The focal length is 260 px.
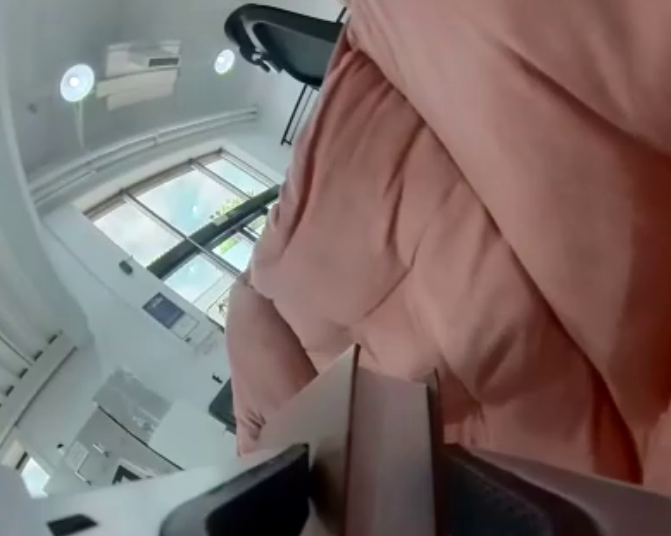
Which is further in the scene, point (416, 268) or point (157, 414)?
point (157, 414)

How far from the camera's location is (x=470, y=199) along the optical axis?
0.190 m

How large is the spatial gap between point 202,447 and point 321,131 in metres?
2.636

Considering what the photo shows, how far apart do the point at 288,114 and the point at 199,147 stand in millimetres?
2233

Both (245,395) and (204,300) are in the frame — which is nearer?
(245,395)

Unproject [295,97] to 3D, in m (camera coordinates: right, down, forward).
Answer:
(-0.979, -4.003, 5.804)

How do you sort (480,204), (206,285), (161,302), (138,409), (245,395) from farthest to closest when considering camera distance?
(206,285), (161,302), (138,409), (245,395), (480,204)

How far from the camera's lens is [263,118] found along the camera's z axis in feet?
21.274

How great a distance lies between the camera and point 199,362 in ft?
8.879

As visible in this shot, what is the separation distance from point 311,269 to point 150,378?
3.052 m

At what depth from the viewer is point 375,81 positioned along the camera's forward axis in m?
0.235

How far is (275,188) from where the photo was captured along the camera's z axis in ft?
19.479

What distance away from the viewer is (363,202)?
0.256 meters

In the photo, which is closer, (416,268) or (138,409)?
(416,268)

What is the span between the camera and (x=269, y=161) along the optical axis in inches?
234.44

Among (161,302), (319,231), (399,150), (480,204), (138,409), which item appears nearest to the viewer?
(480,204)

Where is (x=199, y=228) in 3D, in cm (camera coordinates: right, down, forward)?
(-232.2, -72.7, 434.6)

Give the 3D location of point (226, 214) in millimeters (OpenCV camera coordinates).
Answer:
(-1993, -1015, 4768)

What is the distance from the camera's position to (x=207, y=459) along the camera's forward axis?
1822 millimetres

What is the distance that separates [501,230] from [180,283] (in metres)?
4.111

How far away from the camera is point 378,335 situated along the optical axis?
0.970ft

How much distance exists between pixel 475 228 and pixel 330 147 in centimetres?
15.7

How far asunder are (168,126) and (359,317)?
607.5cm
